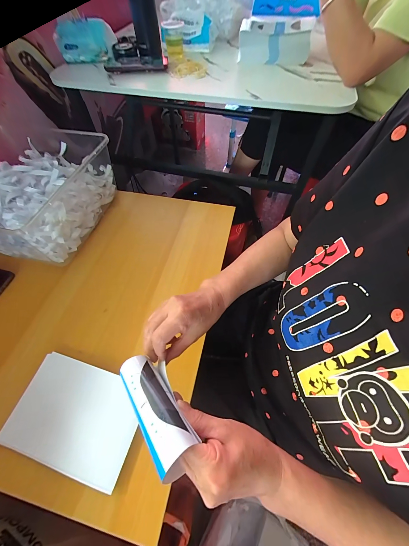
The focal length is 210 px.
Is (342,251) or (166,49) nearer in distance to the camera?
(342,251)

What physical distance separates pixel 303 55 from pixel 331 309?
0.892 metres

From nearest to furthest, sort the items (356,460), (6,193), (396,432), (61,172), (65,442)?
(396,432), (356,460), (65,442), (6,193), (61,172)

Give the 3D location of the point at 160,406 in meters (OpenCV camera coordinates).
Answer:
(-0.046, 0.138, 0.221)

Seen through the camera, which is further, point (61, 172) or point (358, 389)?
point (61, 172)

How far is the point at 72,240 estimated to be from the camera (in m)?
0.455

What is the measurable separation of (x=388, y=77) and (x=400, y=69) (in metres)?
0.025

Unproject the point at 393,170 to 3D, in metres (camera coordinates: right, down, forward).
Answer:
(0.157, -0.086, 0.178)

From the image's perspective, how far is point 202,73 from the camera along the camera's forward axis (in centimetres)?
58.1

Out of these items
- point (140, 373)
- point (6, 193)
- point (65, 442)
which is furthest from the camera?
point (6, 193)

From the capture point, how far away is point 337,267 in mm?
216

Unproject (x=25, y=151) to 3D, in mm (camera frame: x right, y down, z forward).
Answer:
(-437, -295, 521)

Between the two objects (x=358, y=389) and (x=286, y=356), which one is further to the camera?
(x=286, y=356)

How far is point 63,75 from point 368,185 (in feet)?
2.548

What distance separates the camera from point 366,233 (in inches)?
7.59

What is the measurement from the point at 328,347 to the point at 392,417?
0.212ft

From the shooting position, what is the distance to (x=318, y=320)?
8.78 inches

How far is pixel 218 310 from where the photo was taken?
31.2 centimetres

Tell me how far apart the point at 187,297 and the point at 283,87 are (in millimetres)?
646

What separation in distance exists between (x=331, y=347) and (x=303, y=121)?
25.79 inches

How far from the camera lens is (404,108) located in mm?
173

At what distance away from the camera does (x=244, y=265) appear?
0.359 m

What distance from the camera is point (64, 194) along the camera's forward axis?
0.429 meters
